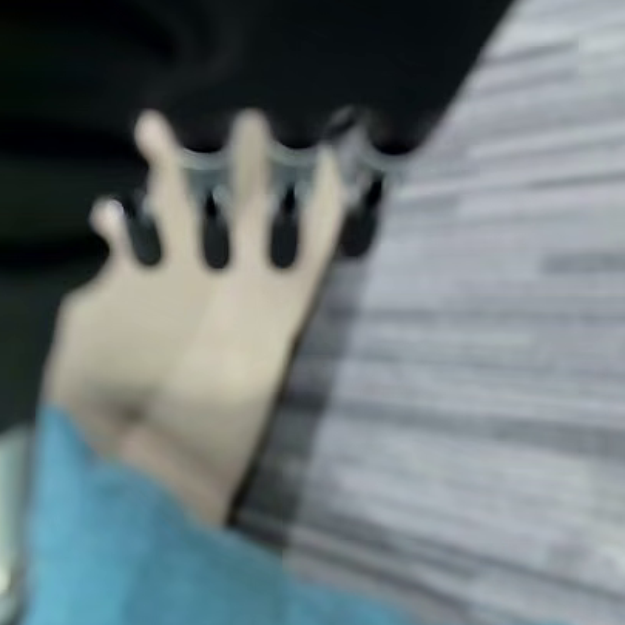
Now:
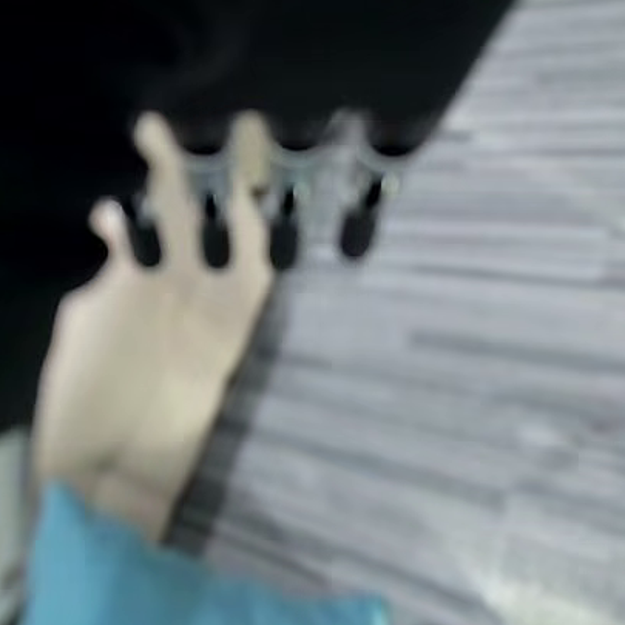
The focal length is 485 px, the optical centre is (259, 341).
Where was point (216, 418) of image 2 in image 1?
[280, 393]
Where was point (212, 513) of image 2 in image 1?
[284, 517]
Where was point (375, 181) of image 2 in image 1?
on the gripper
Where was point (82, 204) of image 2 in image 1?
on the gripper
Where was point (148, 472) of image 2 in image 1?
[196, 439]
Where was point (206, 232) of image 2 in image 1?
on the gripper
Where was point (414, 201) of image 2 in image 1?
[514, 119]
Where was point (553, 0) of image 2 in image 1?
out of view
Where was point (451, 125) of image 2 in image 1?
[545, 40]
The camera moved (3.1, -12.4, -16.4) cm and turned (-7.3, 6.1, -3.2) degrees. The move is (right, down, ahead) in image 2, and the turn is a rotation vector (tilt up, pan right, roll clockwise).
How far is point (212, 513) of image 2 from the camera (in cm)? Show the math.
Same point in image 1: (284, 517)
Lens distortion: small
Without the rotation = (284, 517) rotated by (7.3, -6.1, 3.2) degrees = (224, 450)
Parallax in y = 450 - 513 = -63 px
Pixels from centre = 450 - 341 = 109 px
Depth = (focal length × move down - pixels from centre × move ahead) / parallax = (485 × (-12.4) - 109 × (-16.4)) / (-63) = (-6014 - (-1787.6)) / (-63) = -4226.4 / (-63) = 67.1 cm
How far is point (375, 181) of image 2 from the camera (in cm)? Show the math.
Same point in image 1: it moves with the camera, so can't triangulate
Depth by eye ≈ 11.6 cm
